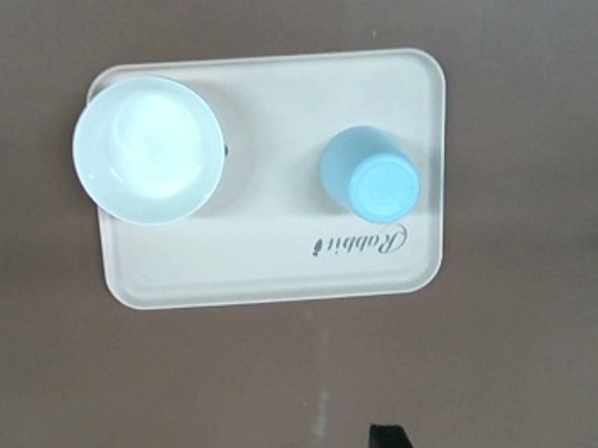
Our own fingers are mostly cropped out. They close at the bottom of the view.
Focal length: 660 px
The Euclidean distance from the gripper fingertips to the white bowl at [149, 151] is 40.3cm.
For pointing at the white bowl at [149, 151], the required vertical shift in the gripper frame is up.
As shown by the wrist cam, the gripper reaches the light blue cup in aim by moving up.
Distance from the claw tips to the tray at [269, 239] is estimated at 43.2cm.
